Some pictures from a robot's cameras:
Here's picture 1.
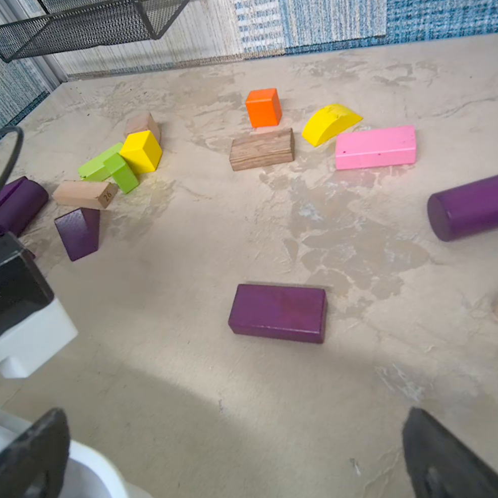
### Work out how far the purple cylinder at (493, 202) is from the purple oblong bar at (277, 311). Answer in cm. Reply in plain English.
Somewhere around 14.1 cm.

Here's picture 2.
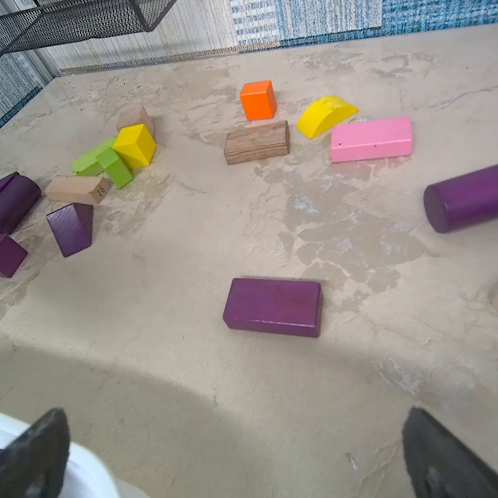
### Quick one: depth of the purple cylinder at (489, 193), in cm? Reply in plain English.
19.9 cm from the camera.

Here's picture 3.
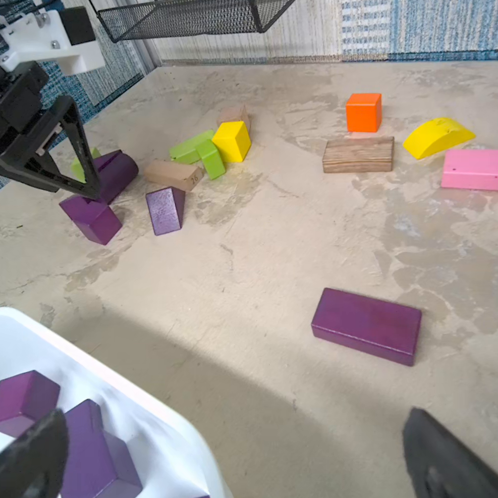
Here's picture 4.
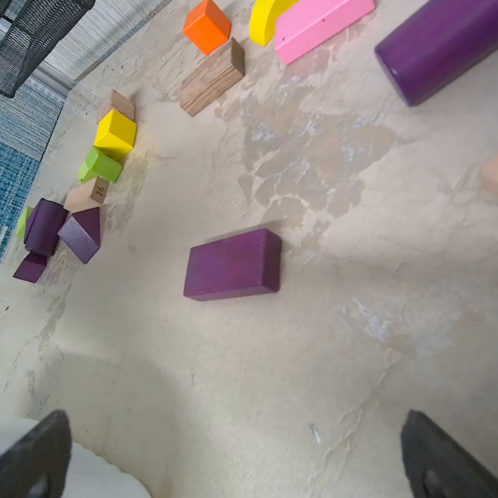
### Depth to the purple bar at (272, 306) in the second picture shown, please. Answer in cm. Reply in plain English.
It's 21.1 cm away.

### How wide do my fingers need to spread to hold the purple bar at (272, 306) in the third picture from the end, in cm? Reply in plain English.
Maybe 3.2 cm.

